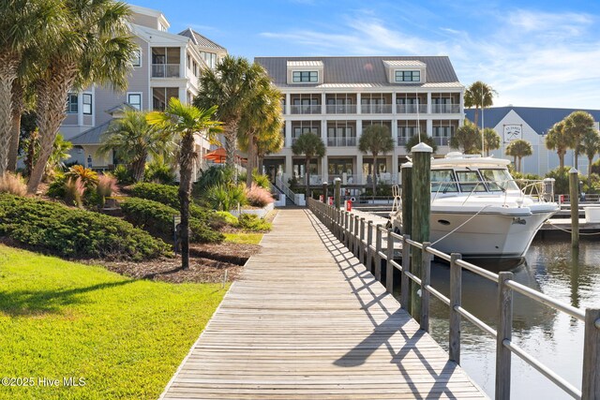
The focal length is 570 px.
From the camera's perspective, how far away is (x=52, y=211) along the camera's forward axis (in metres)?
13.8

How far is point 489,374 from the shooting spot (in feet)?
29.3

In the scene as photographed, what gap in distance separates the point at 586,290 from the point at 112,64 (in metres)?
16.6

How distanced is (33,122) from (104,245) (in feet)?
64.5

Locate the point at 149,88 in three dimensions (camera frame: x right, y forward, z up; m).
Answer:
(-10.18, 38.66, 7.55)

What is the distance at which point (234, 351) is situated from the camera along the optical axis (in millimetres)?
6516

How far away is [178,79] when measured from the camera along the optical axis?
3844cm

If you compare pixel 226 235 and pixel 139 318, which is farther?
pixel 226 235

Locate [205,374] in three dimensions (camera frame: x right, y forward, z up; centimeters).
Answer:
(-94, 572, -175)

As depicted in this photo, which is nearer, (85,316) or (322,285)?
(85,316)

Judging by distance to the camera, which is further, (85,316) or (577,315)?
(85,316)

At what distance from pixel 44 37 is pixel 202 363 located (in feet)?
45.4

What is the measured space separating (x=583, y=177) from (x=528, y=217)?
4856cm

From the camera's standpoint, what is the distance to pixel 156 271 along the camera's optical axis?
11.9 meters

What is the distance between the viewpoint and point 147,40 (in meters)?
38.5

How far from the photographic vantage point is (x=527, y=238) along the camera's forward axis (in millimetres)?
18750

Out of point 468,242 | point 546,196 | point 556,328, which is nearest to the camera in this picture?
point 556,328

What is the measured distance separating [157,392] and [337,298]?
16.3 ft

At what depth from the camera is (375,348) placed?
22.0 ft

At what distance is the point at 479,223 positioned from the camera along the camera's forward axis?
17953 mm

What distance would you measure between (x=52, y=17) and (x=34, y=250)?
827 centimetres

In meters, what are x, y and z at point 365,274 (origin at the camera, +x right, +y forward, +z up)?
(1.39, 12.20, -1.60)

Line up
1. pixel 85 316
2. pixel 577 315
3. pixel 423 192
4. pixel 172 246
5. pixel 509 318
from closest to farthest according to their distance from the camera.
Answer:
1. pixel 577 315
2. pixel 509 318
3. pixel 85 316
4. pixel 423 192
5. pixel 172 246
